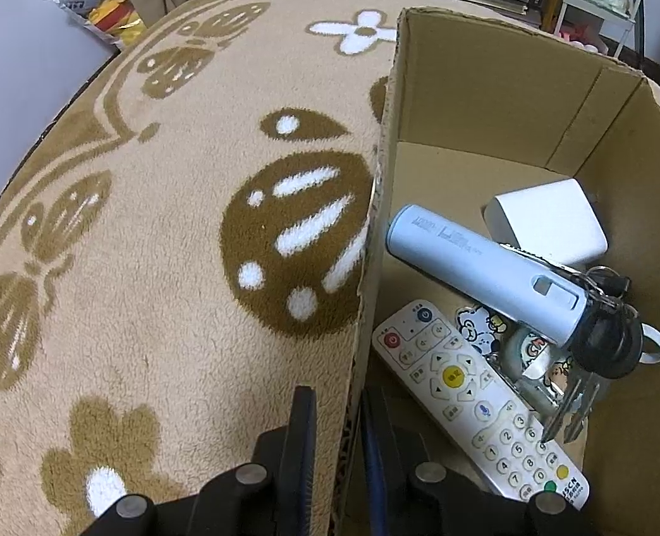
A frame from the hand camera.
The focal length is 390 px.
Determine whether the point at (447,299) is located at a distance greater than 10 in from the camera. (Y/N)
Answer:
N
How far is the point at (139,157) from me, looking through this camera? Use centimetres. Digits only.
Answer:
28.6
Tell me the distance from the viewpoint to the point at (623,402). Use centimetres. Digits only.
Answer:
14.9
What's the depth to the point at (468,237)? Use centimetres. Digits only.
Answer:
18.7
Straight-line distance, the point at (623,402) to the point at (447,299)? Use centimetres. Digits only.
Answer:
11.4
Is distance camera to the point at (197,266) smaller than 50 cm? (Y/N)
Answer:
Y
